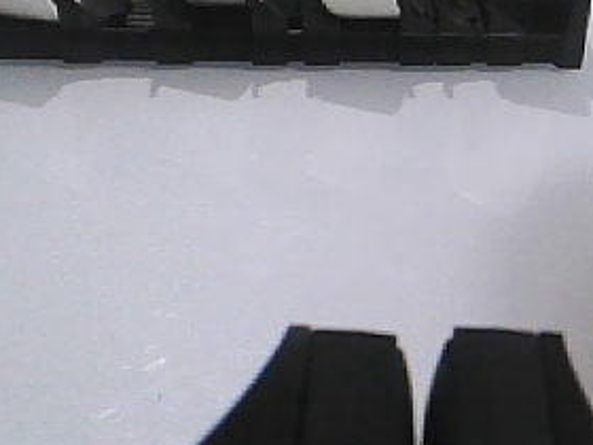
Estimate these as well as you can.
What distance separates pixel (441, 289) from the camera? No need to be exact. 0.51 m
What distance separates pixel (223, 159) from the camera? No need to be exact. 0.60 m
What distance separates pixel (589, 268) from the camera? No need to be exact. 0.52 m
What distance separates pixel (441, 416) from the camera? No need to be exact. 0.10 m
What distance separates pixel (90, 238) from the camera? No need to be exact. 0.55 m
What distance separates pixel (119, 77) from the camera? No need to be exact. 0.67 m
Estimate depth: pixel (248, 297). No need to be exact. 0.51 m
